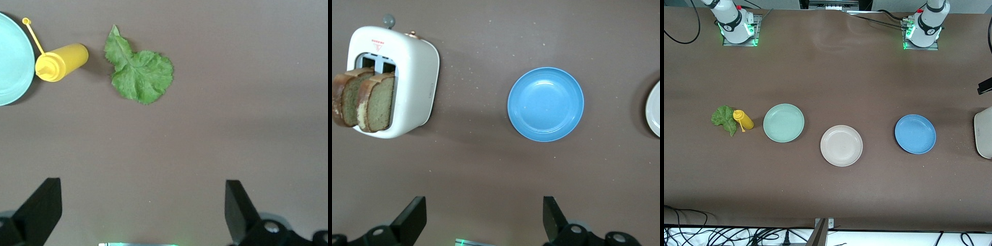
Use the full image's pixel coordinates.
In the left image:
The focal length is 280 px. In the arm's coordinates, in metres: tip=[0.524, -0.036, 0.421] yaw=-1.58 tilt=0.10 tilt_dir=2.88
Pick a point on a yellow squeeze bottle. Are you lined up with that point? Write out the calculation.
Yellow squeeze bottle: at (63, 63)
Going straight down, the gripper lands at: (162, 71)
Error right in the picture ~ -0.151 m
Error up in the picture ~ 0.036 m
Picture right, in the arm's axes = (cos(yaw), sin(yaw)) = (cos(-1.58), sin(-1.58)) = (-0.009, -1.000)
Picture up, in the arm's axes = (-sin(yaw), cos(yaw)) = (1.000, -0.009)
Move = error right * picture right + error up * picture up = -0.151 * (-0.009, -1.000) + 0.036 * (1.000, -0.009) = (0.037, 0.151) m
Target = tip + move = (0.524, -0.036) + (0.037, 0.151) = (0.561, 0.115) m
Distance to move = sqrt(0.037**2 + 0.151**2) = 0.155 m
Lined up (within 0.02 m)? 0.155 >= 0.02, so no
